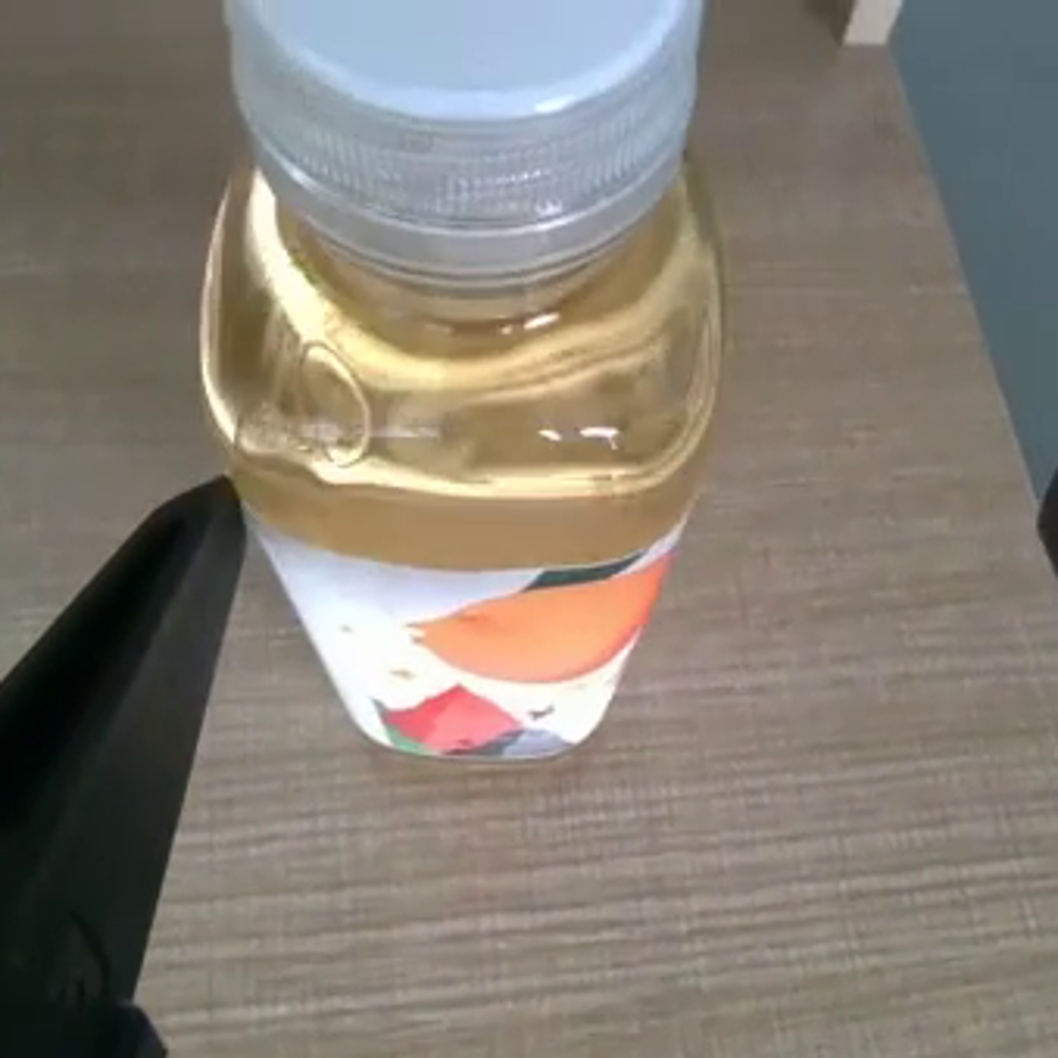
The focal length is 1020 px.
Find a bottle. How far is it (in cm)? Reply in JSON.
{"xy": [460, 469], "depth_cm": 10.9}
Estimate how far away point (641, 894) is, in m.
0.228
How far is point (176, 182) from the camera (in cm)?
30.3
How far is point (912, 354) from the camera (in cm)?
29.9
